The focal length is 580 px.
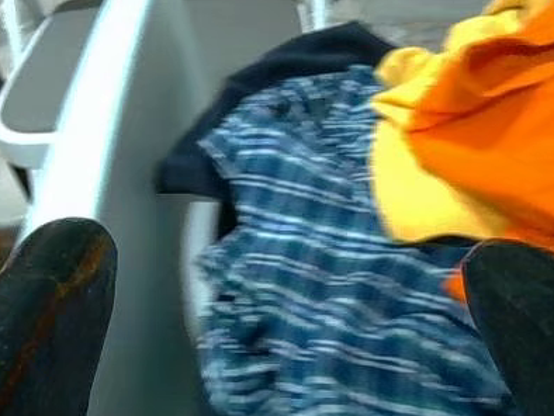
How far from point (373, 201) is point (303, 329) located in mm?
75

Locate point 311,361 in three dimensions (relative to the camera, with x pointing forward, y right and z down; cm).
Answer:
(21.0, 1.3, 5.7)

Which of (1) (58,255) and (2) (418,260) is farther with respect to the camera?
(2) (418,260)

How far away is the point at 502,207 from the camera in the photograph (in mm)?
233

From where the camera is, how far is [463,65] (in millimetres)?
262

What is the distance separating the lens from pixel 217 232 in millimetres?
289

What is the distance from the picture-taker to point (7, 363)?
0.197ft

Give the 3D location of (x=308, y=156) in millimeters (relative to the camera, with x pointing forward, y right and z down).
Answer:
(279, 15, -25)

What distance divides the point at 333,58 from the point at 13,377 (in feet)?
1.13

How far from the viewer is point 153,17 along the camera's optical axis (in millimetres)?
347

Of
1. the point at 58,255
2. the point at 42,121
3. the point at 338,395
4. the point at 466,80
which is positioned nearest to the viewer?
the point at 58,255

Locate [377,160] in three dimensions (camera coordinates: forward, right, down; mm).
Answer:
(287, 50, -23)

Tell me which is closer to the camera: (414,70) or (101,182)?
(101,182)

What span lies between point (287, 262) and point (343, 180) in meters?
0.05

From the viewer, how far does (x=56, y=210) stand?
0.742ft

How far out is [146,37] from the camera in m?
0.33

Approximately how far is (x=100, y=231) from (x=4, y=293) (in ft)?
0.08

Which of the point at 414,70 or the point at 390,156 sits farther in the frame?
the point at 414,70

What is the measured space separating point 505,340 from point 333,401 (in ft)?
0.38

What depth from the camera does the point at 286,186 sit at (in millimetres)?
273

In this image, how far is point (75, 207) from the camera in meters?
0.23

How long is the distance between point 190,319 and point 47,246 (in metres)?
0.19

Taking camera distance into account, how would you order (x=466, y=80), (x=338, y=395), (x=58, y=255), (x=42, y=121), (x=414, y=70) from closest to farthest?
1. (x=58, y=255)
2. (x=338, y=395)
3. (x=466, y=80)
4. (x=414, y=70)
5. (x=42, y=121)
